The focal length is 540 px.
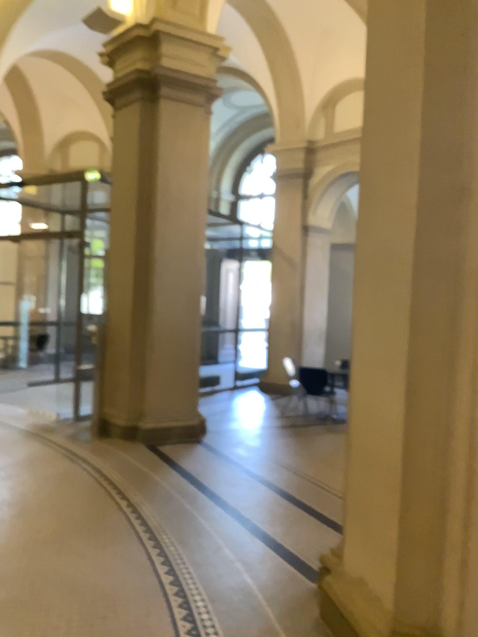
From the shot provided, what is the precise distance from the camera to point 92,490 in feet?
14.5

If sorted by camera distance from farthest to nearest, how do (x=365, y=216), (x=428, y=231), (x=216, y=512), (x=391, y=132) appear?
1. (x=216, y=512)
2. (x=365, y=216)
3. (x=391, y=132)
4. (x=428, y=231)

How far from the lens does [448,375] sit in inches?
87.0

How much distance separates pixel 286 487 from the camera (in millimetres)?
4691

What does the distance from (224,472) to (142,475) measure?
75 centimetres

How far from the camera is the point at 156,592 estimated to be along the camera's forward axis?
294 centimetres

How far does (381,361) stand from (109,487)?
2.93 meters

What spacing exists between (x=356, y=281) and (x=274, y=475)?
9.24 ft

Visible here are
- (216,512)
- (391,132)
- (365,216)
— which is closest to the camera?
(391,132)

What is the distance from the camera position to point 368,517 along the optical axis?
8.32ft

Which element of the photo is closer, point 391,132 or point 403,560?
point 403,560

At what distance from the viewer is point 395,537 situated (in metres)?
2.28

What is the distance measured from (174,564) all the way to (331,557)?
40.1 inches

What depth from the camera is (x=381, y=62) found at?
103 inches

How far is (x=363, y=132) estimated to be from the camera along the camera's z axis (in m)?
2.76

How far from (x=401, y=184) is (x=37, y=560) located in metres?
2.97

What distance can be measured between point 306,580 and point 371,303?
5.75ft

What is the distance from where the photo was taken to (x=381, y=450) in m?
2.45

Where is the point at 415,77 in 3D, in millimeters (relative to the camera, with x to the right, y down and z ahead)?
(760, -1002, 2291)

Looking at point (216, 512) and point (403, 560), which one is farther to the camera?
point (216, 512)

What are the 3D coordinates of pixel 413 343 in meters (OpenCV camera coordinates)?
(0.75, 0.14, 2.28)

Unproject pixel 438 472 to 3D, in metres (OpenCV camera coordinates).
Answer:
(0.84, 0.67, 2.24)
